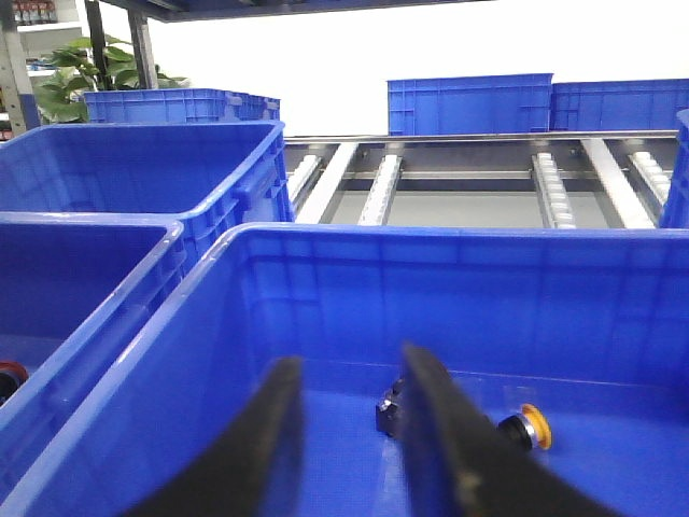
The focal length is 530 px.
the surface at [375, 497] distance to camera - 16.8 in.
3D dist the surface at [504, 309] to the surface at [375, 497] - 7.7 in.
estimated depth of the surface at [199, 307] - 16.7 in.
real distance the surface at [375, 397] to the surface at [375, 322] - 2.8 in.
